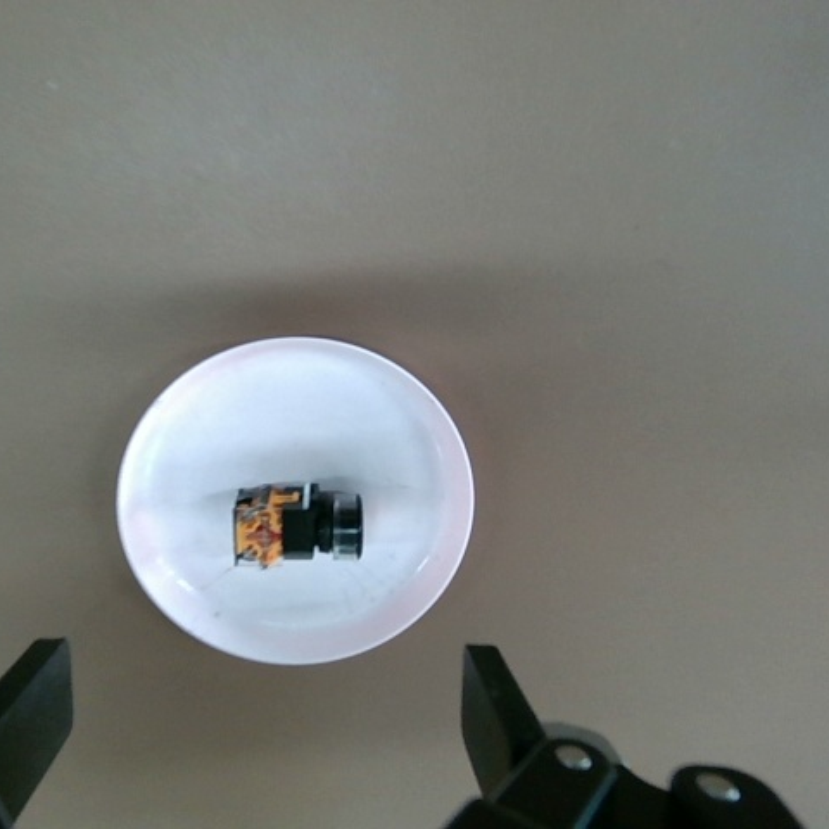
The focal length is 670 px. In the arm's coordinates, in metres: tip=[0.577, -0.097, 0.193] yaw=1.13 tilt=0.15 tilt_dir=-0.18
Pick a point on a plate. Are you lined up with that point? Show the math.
Plate: at (280, 406)
Going straight down, the gripper lands at: (278, 436)
Offset right in the picture ≈ 0.001 m
Offset up in the picture ≈ 0.017 m
Picture right, in the arm's axes = (cos(yaw), sin(yaw)) = (cos(1.13), sin(1.13)) = (0.427, 0.904)
Picture up, in the arm's axes = (-sin(yaw), cos(yaw)) = (-0.904, 0.427)
Move = offset right × picture right + offset up × picture up = 0.001 × (0.427, 0.904) + 0.017 × (-0.904, 0.427) = (-0.015, 0.008) m
New position = tip + move = (0.577, -0.097) + (-0.015, 0.008) = (0.562, -0.089) m
Distance to move = √((-0.015)² + 0.008²) = 0.017 m
Lined up (within 0.02 m)? 0.017 < 0.02, so yes
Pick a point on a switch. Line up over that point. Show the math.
Switch: at (291, 525)
Going straight down, the gripper lands at: (278, 436)
Offset right in the picture ≈ 0.005 m
Offset up in the picture ≈ -0.039 m
Picture right, in the arm's axes = (cos(yaw), sin(yaw)) = (cos(1.13), sin(1.13)) = (0.427, 0.904)
Picture up, in the arm's axes = (-sin(yaw), cos(yaw)) = (-0.904, 0.427)
Move = offset right × picture right + offset up × picture up = 0.005 × (0.427, 0.904) + (-0.039) × (-0.904, 0.427) = (0.037, -0.012) m
New position = tip + move = (0.577, -0.097) + (0.037, -0.012) = (0.614, -0.109) m
Distance to move = √(0.037² + (-0.012)²) = 0.039 m
Lined up to begin with (within 0.02 m)? 0.039 ≥ 0.02, so no
